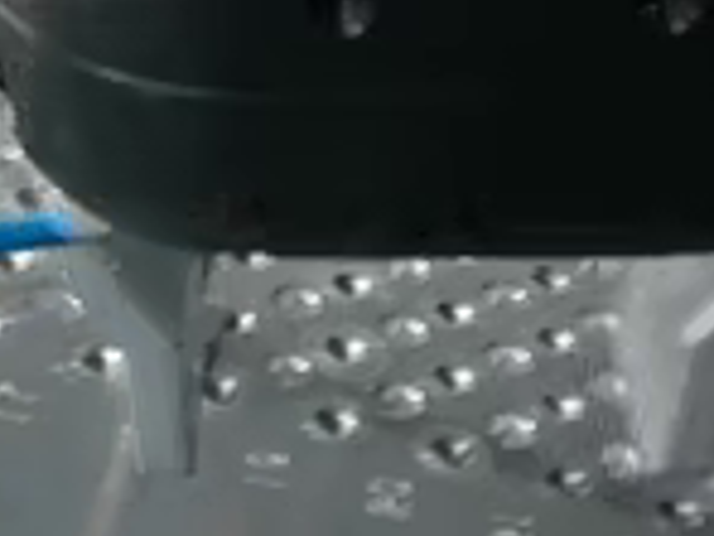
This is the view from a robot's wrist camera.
Q1. Distance of point (523, 451) from the lens?
a. 40 centimetres
b. 102 centimetres
c. 25 centimetres
d. 64 centimetres
A1. c

Q2. Taking depth into account, what's the distance between point (84, 485) and point (16, 465)? No need to be exact.
A2. 1 centimetre.

Q3. What's the straight distance from point (79, 364) over to point (465, 268)?
a. 16 centimetres
b. 9 centimetres
A3. b

Q4. What is the depth value of point (16, 465)?
a. 13 centimetres
b. 8 centimetres
c. 21 centimetres
d. 5 centimetres
A4. c

Q5. Depth reading at point (494, 470)?
a. 13 centimetres
b. 24 centimetres
c. 46 centimetres
A5. b

Q6. How far from the camera would you say point (79, 364) is?
a. 40 centimetres
b. 69 centimetres
c. 23 centimetres
A6. c

Q7. How far back from the lens is point (12, 292)?
a. 11 centimetres
b. 24 centimetres
c. 16 centimetres
A7. b

Q8. Which of point (84, 485) or point (465, 268) is the shorter distance from the camera?
a. point (84, 485)
b. point (465, 268)
A8. a

